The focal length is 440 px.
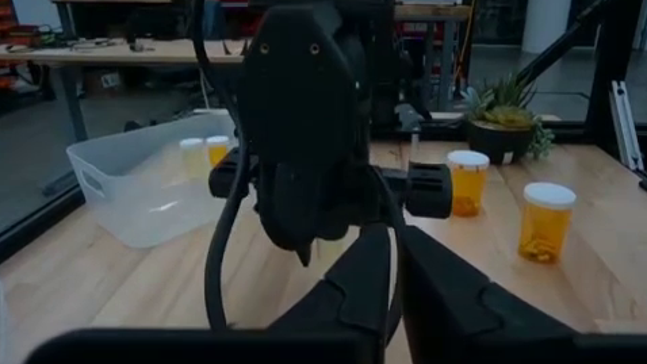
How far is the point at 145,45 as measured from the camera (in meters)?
2.77

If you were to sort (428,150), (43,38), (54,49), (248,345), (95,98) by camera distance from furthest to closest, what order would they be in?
1. (95,98)
2. (43,38)
3. (54,49)
4. (428,150)
5. (248,345)

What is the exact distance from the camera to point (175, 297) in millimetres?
381

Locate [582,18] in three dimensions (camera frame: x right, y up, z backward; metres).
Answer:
(0.403, 0.255, -0.640)

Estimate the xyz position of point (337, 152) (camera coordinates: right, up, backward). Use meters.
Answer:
(0.007, 0.015, -0.219)

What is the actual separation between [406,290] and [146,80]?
212.91 inches

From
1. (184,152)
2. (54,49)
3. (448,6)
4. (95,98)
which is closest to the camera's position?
(184,152)

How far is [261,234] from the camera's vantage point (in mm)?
472

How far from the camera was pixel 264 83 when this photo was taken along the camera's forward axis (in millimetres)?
210

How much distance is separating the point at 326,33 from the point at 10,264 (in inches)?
16.40

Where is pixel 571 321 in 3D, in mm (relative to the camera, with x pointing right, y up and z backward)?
(197, -111, -333)

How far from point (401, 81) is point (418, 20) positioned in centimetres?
180.2

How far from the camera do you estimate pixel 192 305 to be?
371 millimetres

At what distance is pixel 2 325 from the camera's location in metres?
0.34

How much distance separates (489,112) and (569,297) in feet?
1.10

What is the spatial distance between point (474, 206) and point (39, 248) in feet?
1.53

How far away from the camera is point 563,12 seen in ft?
15.89

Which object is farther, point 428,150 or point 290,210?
point 428,150

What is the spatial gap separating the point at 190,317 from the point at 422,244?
1.014ft

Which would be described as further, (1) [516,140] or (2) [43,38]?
(2) [43,38]

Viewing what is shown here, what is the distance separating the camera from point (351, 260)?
8.4cm

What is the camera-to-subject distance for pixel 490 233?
46.0 centimetres

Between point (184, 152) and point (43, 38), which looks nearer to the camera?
point (184, 152)
